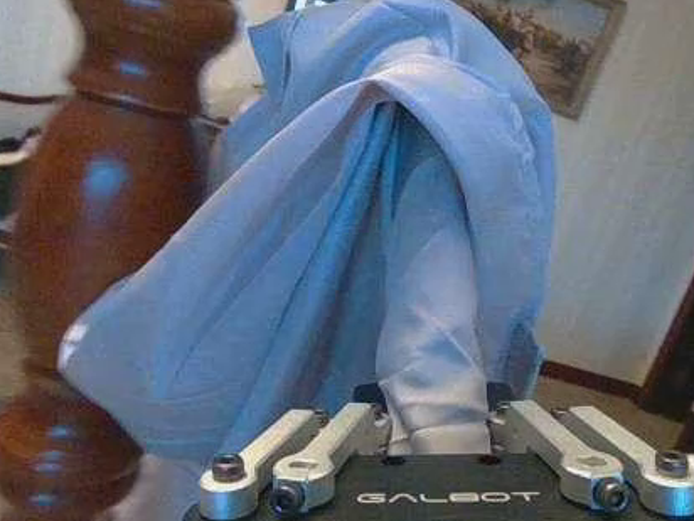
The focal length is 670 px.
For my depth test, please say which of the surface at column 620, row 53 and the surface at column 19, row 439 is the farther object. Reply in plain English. When the surface at column 620, row 53 and the surface at column 19, row 439 are compared by camera distance, the farther is the surface at column 620, row 53.
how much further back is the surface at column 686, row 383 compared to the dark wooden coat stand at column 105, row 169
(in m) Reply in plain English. Subtracting the depth of the dark wooden coat stand at column 105, row 169 from that of the surface at column 686, row 383 gives 3.29 metres.
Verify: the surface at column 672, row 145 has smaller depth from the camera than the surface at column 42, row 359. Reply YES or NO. NO.
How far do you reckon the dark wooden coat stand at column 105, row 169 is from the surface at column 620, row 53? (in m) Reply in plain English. The dark wooden coat stand at column 105, row 169 and the surface at column 620, row 53 sit about 3.44 metres from each other.
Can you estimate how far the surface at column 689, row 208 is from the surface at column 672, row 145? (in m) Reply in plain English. The distance separating the surface at column 672, row 145 and the surface at column 689, row 208 is roughly 0.37 metres.
